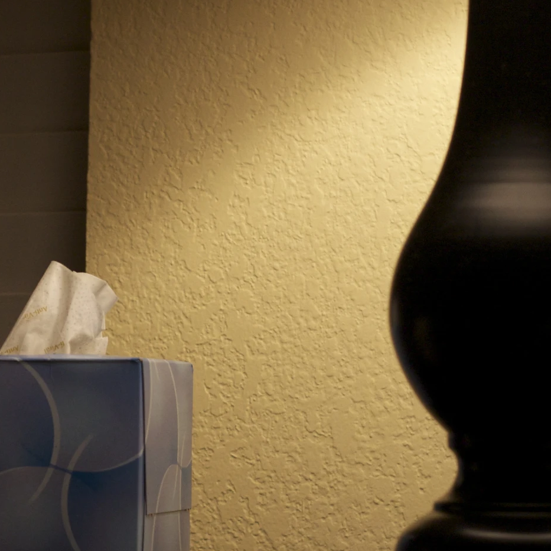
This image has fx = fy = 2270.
Where along the depth axis is the lamp pedestal at 525,279, counting from the camera in centimetres? Answer: 95.0
Can you estimate how far the lamp pedestal at 525,279 is from the white tissue at 63,315 in centimetres? Answer: 25.9
Give me the range from the camera to the white tissue at 63,315. Report lengths in centimetres. Answer: 111.2
Find the distance between the blue tissue box at 56,495 and the camera. Report lengths in centimetres. Answer: 103.6
what is distance of pixel 275,256 to the camera
Report lengths in centimetres. Answer: 122.2
If I'm looking through this camera, how far away is pixel 346,322 in centimetres? Answer: 120.7
I'd like the distance from the camera to pixel 387,23. Report lengths in centimetres. Answer: 121.3
How far apart, point to point, are the blue tissue box at 56,495 and pixel 32,409 in centimetres? Answer: 4.1
